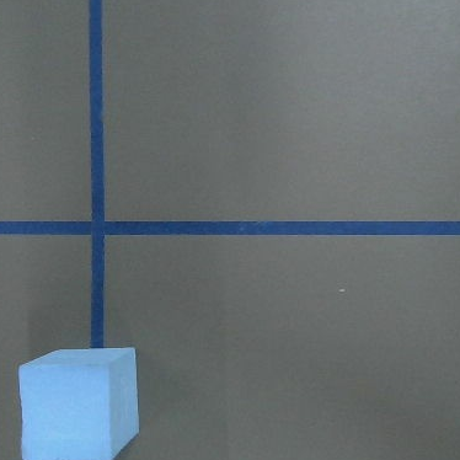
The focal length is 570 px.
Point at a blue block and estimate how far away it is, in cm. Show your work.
Pixel: (79, 394)
Opposite edges: (22, 407), (136, 403)
Apparent span = sqrt((136 - 22)^2 + (407 - 403)^2) = 114 px
Actual span ≈ 7.7 cm
Depth = focal length * actual span / apparent span = 570 * 7.7 / 114 = 38.5 cm
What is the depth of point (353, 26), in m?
0.411
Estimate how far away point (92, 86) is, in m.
0.425
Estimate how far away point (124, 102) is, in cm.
42.3
